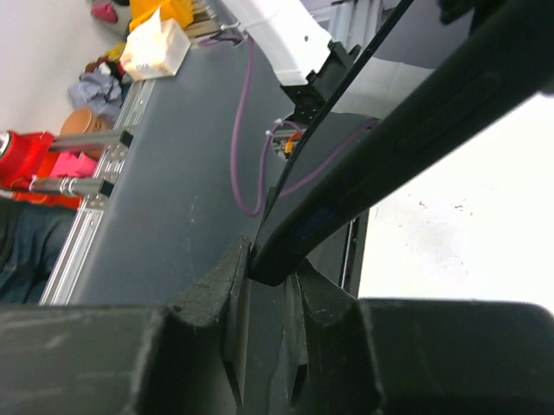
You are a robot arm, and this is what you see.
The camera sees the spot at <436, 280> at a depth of 15 inches.
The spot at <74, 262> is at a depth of 27 inches.
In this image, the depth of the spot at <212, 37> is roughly 30 inches.
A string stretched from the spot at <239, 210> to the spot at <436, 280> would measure 12 inches.
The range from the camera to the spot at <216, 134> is 25 inches.
